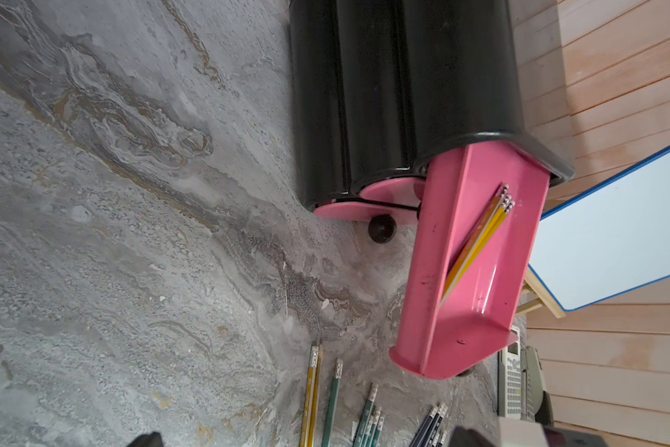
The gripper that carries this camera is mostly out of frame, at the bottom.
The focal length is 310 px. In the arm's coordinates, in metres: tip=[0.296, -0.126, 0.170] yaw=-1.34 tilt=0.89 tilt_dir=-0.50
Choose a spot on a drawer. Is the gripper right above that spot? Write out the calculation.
Drawer: at (469, 321)
Going straight down, the gripper lands at: (164, 373)
Gap right in the picture ≈ 0.262 m
Gap up in the picture ≈ 0.032 m
Picture right, in the arm's axes = (cos(yaw), sin(yaw)) = (cos(-1.34), sin(-1.34)) = (0.229, -0.973)
Picture up, in the arm's axes = (-sin(yaw), cos(yaw)) = (0.973, 0.229)
Move = gap right · picture right + gap up · picture up = 0.262 · (0.229, -0.973) + 0.032 · (0.973, 0.229) = (0.091, -0.248) m
New position = tip + move = (0.296, -0.126) + (0.091, -0.248) = (0.387, -0.374) m
Length of the move = √(0.091² + (-0.248)²) = 0.264 m
Lined up (within 0.02 m)? 0.264 ≥ 0.02, so no
